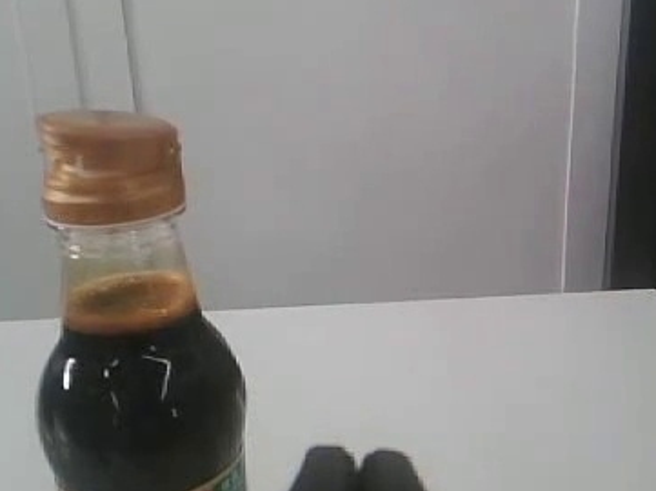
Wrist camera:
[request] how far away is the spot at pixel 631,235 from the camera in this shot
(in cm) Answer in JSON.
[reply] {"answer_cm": 96.4}
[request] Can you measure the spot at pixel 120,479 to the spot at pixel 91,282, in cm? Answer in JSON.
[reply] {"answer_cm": 5.1}
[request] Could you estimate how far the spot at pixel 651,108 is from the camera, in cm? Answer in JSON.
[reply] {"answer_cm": 92.1}
